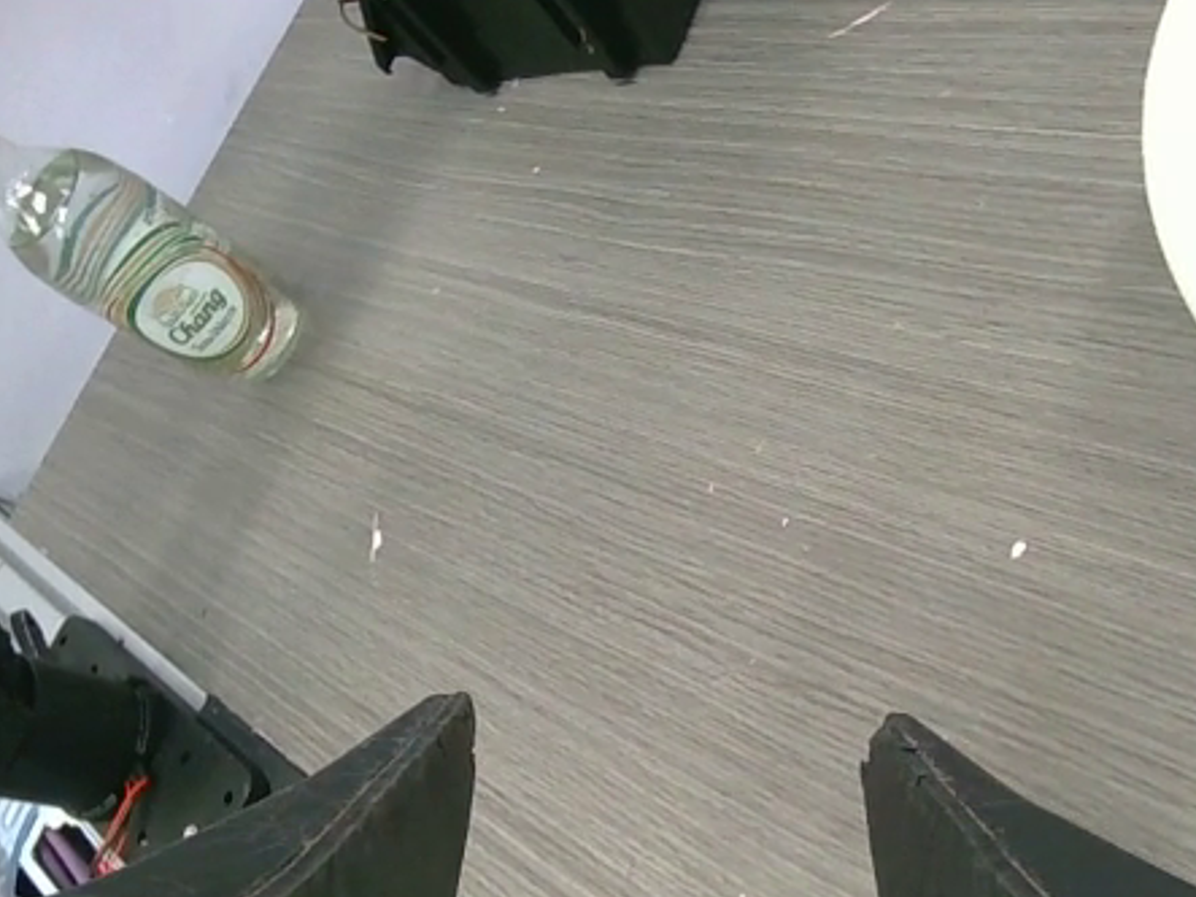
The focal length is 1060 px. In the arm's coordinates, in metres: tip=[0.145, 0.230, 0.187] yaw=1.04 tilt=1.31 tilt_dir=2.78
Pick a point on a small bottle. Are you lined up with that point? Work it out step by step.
Small bottle: pixel (82, 222)
Where the gripper would land if it went straight down: (1005, 881)
Offset right in the picture ≈ -0.335 m
Offset up in the picture ≈ 0.284 m
Picture right, in the arm's axes = (cos(yaw), sin(yaw)) = (cos(1.04), sin(1.04)) = (0.506, 0.862)
Picture up, in the arm's axes = (-sin(yaw), cos(yaw)) = (-0.862, 0.506)
Move = offset right × picture right + offset up × picture up = -0.335 × (0.506, 0.862) + 0.284 × (-0.862, 0.506) = (-0.414, -0.145) m
Target = tip + move = (0.145, 0.230) + (-0.414, -0.145) = (-0.269, 0.085) m
Distance to move = √((-0.414)² + (-0.145)²) = 0.439 m
Lined up (within 0.02 m)? 0.439 ≥ 0.02, so no
